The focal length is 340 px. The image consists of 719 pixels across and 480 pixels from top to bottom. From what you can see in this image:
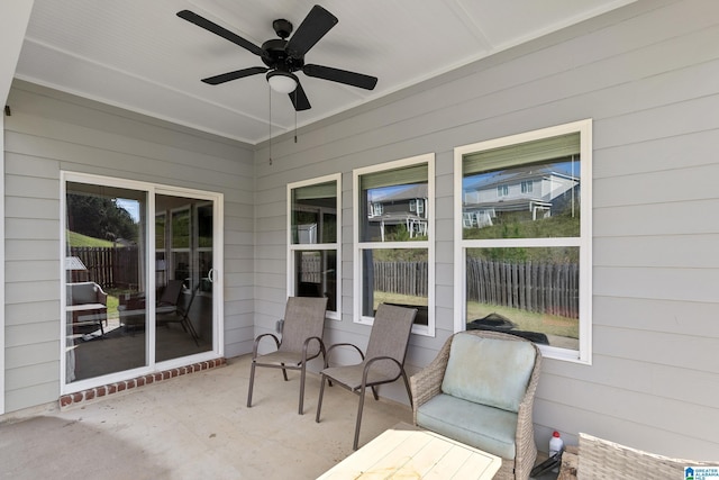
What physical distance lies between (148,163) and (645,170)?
452cm

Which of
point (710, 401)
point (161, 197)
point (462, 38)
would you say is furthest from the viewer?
point (161, 197)

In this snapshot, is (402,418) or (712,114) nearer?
(712,114)

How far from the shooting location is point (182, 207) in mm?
4195

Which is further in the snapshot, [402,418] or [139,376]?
[139,376]

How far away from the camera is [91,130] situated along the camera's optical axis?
11.3ft

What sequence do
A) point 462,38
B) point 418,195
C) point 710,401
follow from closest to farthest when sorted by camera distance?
1. point 710,401
2. point 462,38
3. point 418,195

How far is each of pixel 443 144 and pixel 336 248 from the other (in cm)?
162

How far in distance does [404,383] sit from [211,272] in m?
2.87

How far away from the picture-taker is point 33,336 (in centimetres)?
305

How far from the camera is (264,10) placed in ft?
7.31

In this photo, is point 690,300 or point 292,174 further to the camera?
point 292,174

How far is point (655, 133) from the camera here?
205 centimetres

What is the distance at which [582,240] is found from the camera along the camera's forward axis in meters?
2.28

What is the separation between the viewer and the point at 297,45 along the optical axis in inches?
82.1

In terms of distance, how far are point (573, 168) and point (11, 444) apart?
4.58 metres

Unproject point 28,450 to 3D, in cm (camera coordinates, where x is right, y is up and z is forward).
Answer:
(-243, -154, 250)

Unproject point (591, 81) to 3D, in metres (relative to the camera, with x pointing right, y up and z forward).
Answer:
(1.55, 1.06, 2.27)

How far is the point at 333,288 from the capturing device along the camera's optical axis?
3.92m

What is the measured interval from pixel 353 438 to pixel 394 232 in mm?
1822

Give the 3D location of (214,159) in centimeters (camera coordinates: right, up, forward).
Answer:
(-191, 106, 447)

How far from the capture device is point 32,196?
3.08 m

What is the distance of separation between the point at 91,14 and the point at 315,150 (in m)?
2.25
